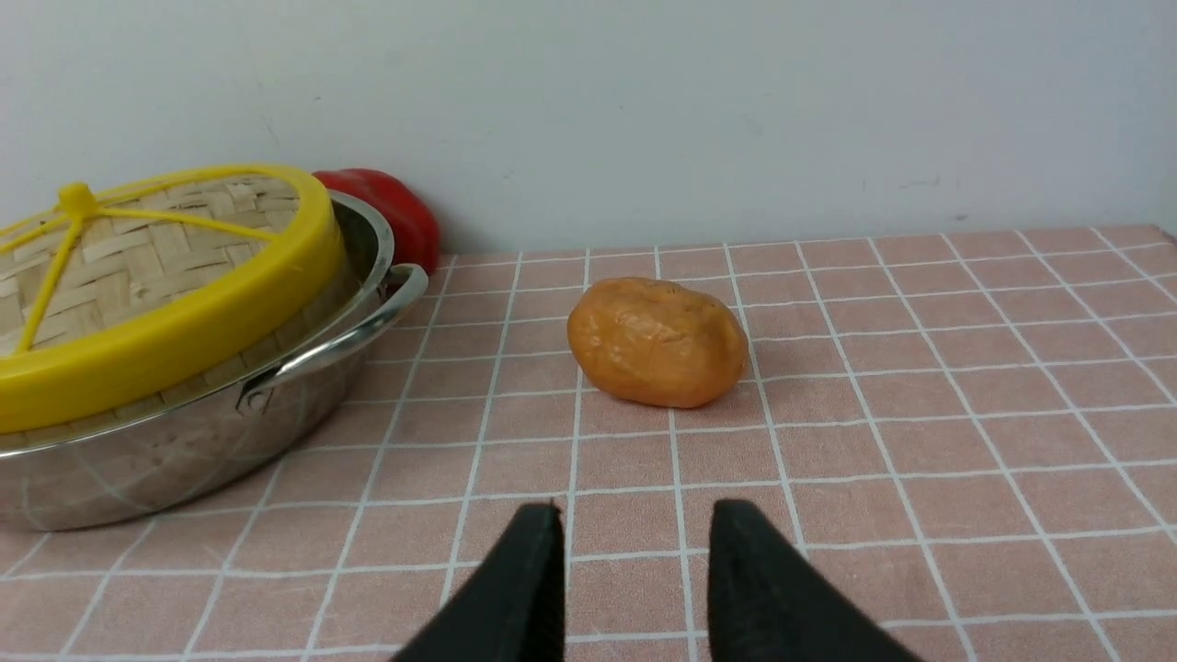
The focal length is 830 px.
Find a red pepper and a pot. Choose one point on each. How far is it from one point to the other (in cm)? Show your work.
Red pepper: pixel (361, 182), depth ≈ 53.3 cm
Pot: pixel (104, 476), depth ≈ 34.5 cm
Gap across the image ≈ 16.6 cm
Depth gap = 53.3 - 34.5 = 18.8 cm
Total distance = √(gap across the image² + depth gap²) = √(16.6² + 18.8²) = 25.1 cm
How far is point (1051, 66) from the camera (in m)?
0.499
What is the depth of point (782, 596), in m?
0.088
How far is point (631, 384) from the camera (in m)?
0.401
